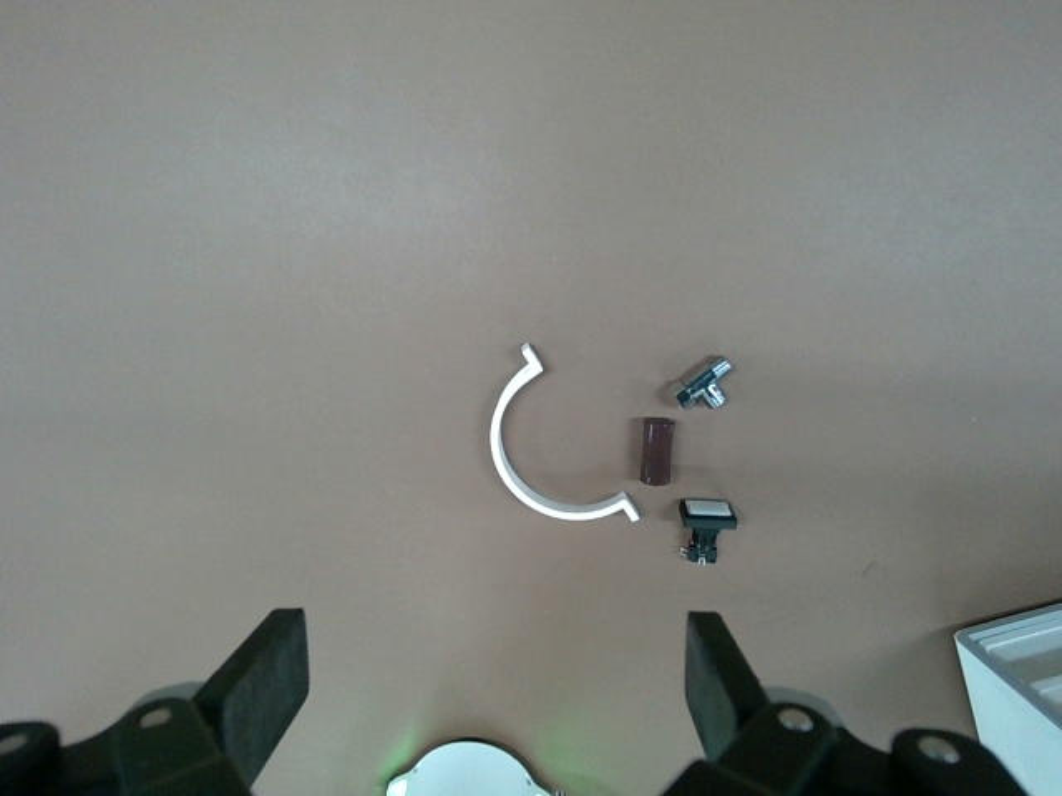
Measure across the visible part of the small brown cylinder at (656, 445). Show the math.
Actual size ≈ 6.3 cm
Endpoints: (653, 485), (659, 419)
Size in pixels = √((659 − 653)² + (485 − 419)²) = 66 px
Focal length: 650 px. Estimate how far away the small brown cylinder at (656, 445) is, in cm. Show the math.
Depth = focal length × actual size ÷ size in pixels = 650 × 6.3 ÷ 66 = 62.0 cm
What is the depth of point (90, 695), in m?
0.717
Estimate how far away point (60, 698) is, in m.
0.719
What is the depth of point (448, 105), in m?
0.569
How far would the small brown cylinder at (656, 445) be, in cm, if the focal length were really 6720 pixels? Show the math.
Depth = focal length × actual size ÷ size in pixels = 6720 × 6.3 ÷ 66 = 641.5 cm
